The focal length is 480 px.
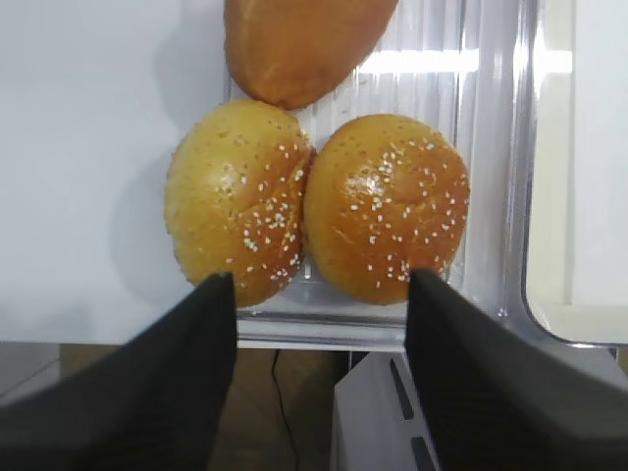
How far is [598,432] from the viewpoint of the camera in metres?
0.05

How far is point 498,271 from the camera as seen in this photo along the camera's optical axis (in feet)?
0.88

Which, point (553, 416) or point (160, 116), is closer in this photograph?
point (553, 416)

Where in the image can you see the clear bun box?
(491, 147)

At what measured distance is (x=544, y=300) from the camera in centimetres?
26.3

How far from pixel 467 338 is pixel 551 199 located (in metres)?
0.20

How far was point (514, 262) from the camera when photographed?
0.835ft

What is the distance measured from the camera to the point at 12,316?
27.9 centimetres

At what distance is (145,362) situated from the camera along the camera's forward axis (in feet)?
0.25

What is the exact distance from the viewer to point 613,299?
26.3 centimetres

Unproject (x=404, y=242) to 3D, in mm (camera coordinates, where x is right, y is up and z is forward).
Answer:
(40, -13, 213)

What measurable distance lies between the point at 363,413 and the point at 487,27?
0.75 m

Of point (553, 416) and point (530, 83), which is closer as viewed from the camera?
point (553, 416)

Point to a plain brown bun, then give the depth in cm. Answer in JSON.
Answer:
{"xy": [295, 44], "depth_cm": 20.5}

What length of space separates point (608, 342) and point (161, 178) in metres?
0.25

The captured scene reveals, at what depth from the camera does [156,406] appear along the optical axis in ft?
0.22

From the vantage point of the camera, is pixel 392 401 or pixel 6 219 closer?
pixel 6 219

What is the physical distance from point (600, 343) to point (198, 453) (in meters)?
0.22

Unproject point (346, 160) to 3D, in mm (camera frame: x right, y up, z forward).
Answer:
(14, 22, 205)
